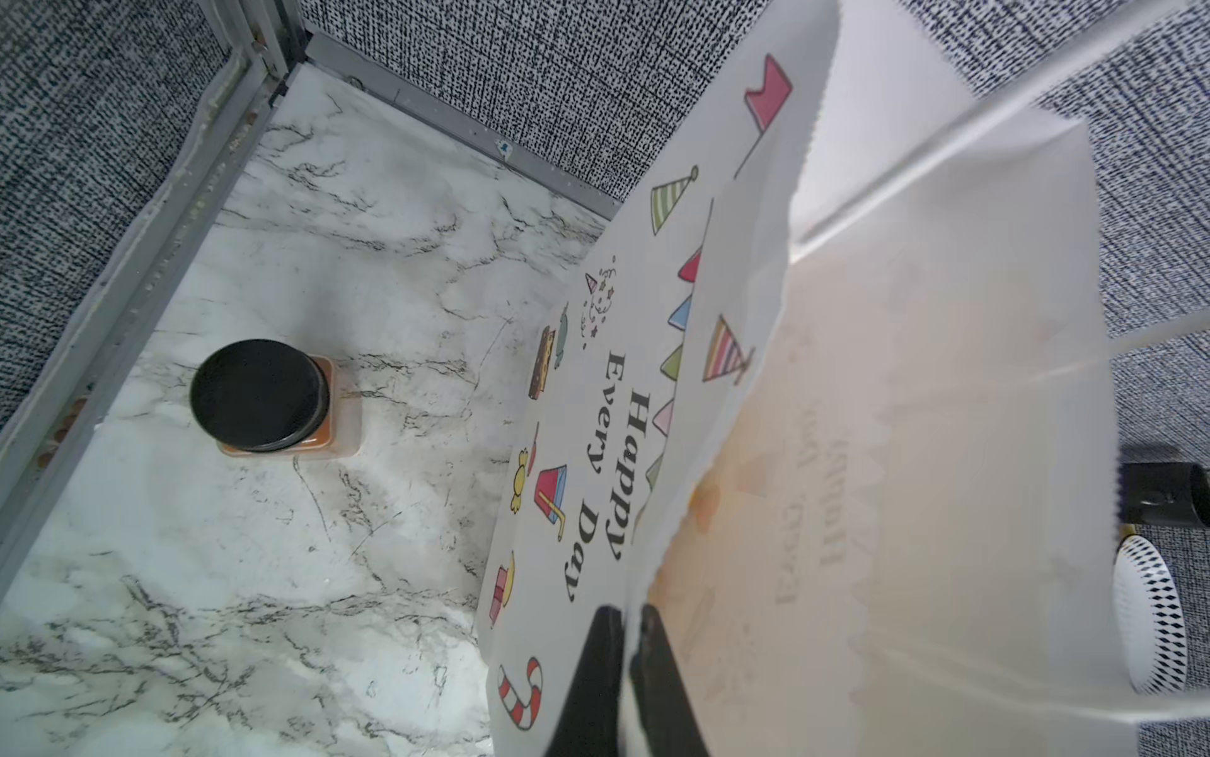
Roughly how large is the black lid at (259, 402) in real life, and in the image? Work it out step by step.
Actual size: about 4.2 cm
Opposite edges: (259, 339), (259, 451)
Size in the image = 451 - 339 = 112 px
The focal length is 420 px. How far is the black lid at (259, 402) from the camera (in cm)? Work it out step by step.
Distance from the camera = focal length * actual size / size in the image = 420 * 4.2 / 112 = 15.8 cm
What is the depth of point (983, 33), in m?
0.24
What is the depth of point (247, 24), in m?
0.30
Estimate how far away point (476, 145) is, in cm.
34.9
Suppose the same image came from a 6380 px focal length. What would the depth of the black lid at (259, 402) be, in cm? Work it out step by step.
Distance from the camera = focal length * actual size / size in the image = 6380 * 4.2 / 112 = 239.2 cm
